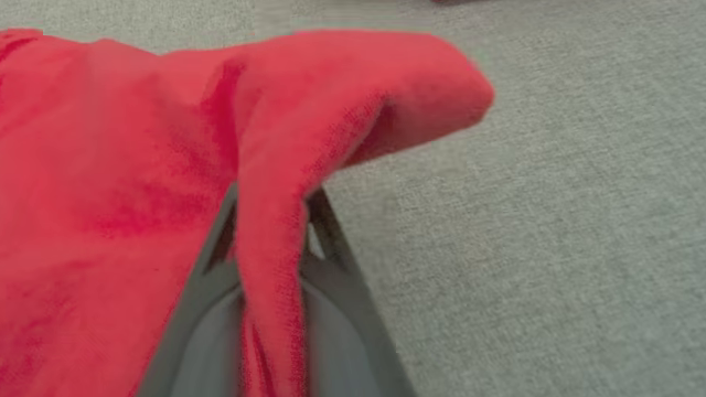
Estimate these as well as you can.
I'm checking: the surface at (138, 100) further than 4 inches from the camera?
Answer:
Yes
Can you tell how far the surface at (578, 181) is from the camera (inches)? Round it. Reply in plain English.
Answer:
7 inches.
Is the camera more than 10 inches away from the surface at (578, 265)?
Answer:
No
